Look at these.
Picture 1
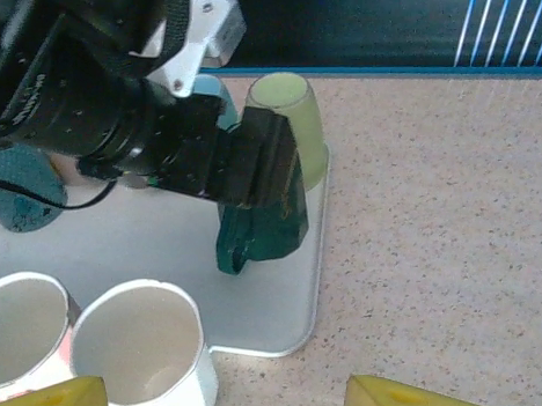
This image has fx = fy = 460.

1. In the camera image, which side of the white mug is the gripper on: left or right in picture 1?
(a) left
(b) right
b
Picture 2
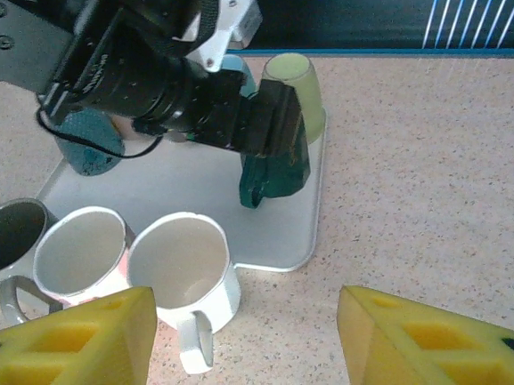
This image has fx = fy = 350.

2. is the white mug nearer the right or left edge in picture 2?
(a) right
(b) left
b
